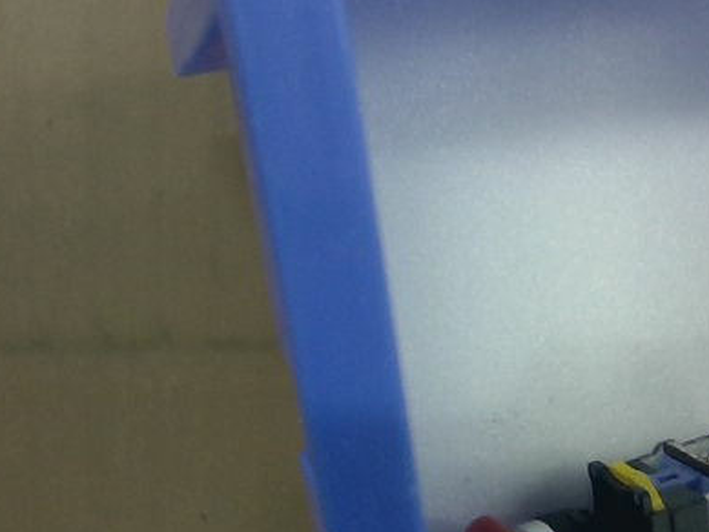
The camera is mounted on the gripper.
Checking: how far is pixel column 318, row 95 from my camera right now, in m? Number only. 0.085
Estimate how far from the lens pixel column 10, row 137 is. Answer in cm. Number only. 26.2
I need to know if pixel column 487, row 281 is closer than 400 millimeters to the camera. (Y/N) Y
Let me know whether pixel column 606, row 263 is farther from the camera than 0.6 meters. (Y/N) N
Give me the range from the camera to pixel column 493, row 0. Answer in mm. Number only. 209
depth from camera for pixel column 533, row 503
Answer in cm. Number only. 23.2
